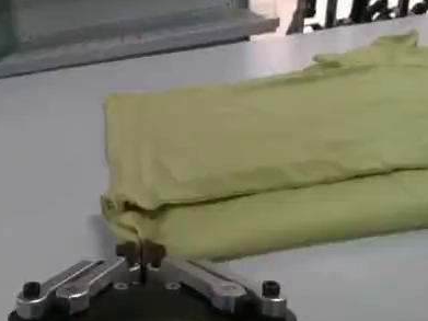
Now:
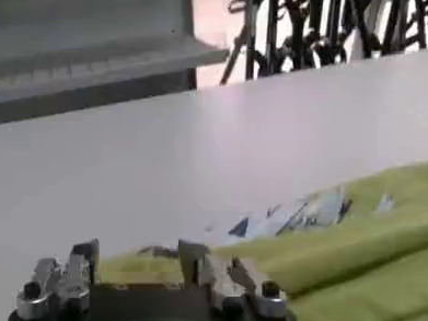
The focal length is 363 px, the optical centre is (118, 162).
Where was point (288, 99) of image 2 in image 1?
[308, 49]
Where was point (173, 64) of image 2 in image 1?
[226, 32]
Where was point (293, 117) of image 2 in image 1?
[305, 62]
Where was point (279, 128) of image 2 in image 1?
[287, 70]
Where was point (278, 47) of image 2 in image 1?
[338, 18]
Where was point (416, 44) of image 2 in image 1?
out of view
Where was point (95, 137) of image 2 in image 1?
[124, 78]
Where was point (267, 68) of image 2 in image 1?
hidden
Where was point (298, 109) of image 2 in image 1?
[313, 56]
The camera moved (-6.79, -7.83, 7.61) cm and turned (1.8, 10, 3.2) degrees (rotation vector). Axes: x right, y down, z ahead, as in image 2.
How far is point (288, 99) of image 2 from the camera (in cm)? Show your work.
Match in image 1: (308, 49)
Lens distortion: small
With the camera's turn undone = (308, 49) rotated by (-1.8, -10, -3.2) degrees = (226, 61)
Shift in x = 226 - 288 = -62 px
Pixels from centre = 226 - 118 = 108 px
Depth = (focal length * move right - pixels from centre * move ahead) / shift = (363 * (-6.79) - 108 * 7.61) / (-62) = (-2464.77 - 821.88) / (-62) = -3286.65 / (-62) = 53.0 cm
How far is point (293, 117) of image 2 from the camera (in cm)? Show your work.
Match in image 1: (305, 62)
Lens distortion: small
With the camera's turn undone = (305, 62) rotated by (-1.8, -10, -3.2) degrees = (225, 73)
Shift in x = 225 - 293 = -68 px
Pixels from centre = 225 - 118 = 107 px
Depth = (focal length * move right - pixels from centre * move ahead) / shift = (363 * (-6.79) - 107 * 7.61) / (-68) = (-2464.77 - 814.27) / (-68) = -3279.04 / (-68) = 48.2 cm
